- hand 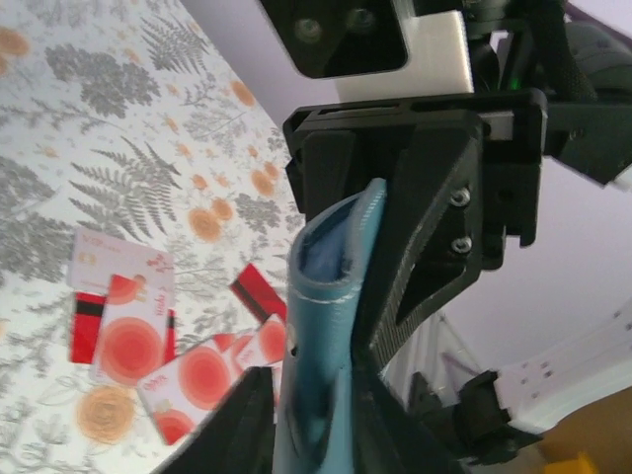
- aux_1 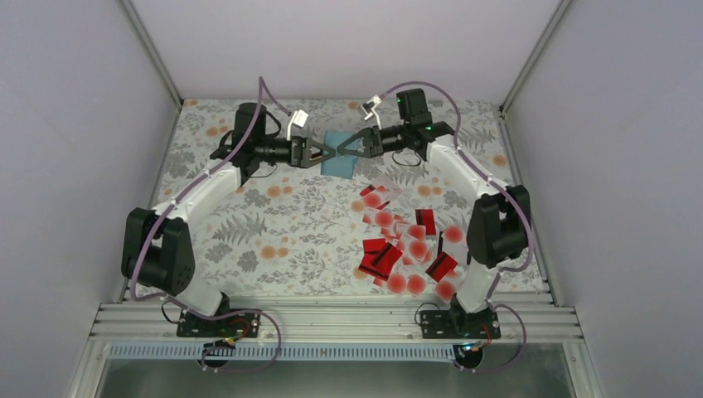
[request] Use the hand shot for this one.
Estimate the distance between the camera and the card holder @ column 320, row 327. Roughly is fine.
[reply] 9 cm
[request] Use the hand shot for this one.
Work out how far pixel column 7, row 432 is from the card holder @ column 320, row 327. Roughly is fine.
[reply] 26 cm
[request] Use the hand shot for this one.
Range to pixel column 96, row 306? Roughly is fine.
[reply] 32 cm
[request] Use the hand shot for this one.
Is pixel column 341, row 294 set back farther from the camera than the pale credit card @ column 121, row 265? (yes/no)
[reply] No
